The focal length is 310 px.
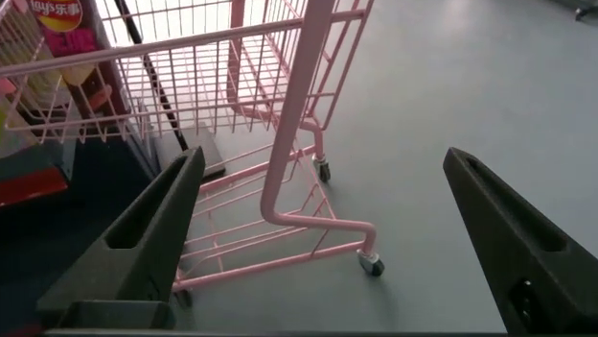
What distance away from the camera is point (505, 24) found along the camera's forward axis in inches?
78.00

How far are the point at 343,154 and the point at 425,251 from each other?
1.514 ft

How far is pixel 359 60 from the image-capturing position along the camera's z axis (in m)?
1.69

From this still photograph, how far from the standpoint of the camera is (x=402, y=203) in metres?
1.10

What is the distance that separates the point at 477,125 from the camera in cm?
138.5

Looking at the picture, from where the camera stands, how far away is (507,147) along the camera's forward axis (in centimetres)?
130.6

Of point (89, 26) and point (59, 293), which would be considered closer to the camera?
point (59, 293)

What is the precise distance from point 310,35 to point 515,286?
32.7cm

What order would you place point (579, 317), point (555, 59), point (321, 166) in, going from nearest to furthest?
point (579, 317) → point (321, 166) → point (555, 59)

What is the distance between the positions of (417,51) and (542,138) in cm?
76.0

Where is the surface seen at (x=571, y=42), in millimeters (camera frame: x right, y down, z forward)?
(1540, -711, 1811)

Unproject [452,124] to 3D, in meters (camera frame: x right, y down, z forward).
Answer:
(0.664, -0.190, 1.378)

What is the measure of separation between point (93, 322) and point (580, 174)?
160.6 cm

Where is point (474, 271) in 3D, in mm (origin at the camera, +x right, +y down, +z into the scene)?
(517, 303, 938)

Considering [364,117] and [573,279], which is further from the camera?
[364,117]

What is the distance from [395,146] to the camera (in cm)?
127.7

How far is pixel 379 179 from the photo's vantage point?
46.11 inches

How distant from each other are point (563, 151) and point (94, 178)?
163.8cm

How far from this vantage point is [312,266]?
0.94m

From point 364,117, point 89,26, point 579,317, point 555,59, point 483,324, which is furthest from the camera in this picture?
point 555,59

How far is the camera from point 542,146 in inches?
51.61

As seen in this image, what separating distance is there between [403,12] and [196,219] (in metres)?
1.88

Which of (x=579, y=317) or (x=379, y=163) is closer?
(x=579, y=317)
